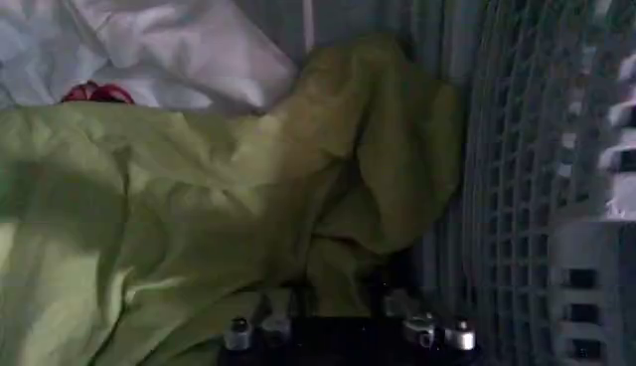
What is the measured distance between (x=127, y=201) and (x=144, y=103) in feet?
0.233

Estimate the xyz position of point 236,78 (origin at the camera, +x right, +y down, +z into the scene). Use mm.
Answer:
(-52, -69, 207)

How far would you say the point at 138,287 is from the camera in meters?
0.221

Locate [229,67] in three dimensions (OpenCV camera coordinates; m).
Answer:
(-0.056, -0.075, 0.204)

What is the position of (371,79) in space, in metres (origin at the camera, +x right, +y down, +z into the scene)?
(0.032, -0.066, 0.201)

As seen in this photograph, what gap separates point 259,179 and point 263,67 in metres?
0.072

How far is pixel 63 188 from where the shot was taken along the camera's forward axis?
0.790 feet

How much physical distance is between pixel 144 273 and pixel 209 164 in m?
0.090

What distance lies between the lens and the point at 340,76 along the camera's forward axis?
0.668 feet

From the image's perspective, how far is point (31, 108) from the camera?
238 millimetres

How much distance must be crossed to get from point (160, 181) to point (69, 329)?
0.123 m

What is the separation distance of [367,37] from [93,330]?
0.272 m

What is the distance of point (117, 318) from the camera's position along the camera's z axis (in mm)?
224

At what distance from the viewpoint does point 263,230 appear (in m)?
0.218

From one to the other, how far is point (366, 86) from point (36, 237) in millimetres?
262

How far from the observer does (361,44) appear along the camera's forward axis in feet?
0.668

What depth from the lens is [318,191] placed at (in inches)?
8.36

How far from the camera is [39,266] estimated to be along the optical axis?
0.239m
